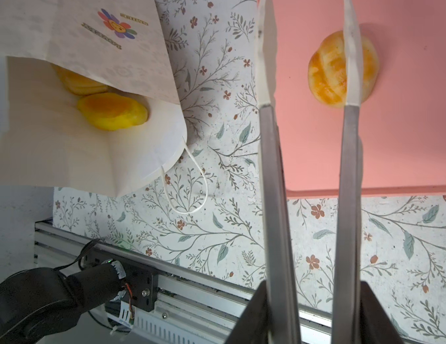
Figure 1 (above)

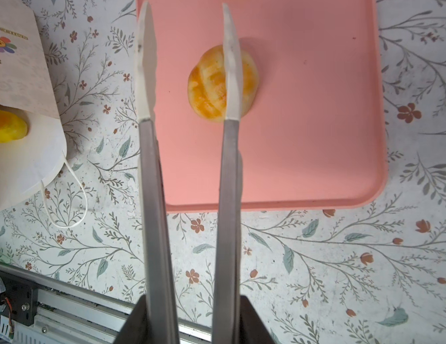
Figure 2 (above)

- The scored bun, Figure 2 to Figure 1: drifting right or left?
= right
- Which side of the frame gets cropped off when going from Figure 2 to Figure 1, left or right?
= right
